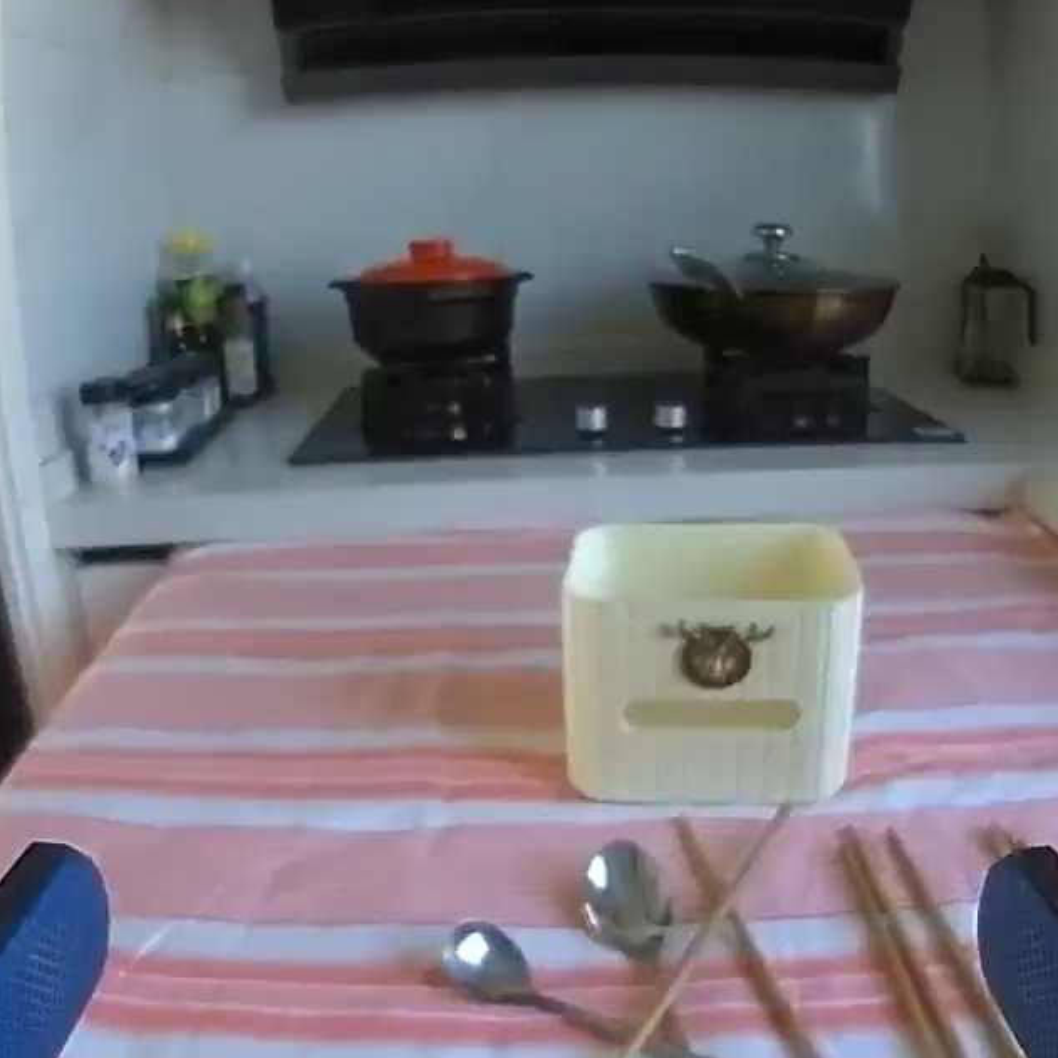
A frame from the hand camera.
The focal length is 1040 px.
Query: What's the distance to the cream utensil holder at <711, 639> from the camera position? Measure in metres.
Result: 0.533
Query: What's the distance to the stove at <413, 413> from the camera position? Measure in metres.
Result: 1.216
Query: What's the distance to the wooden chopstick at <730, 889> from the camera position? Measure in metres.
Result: 0.489
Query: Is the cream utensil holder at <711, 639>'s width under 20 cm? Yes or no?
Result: yes
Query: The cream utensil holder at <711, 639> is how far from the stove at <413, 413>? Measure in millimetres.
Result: 755
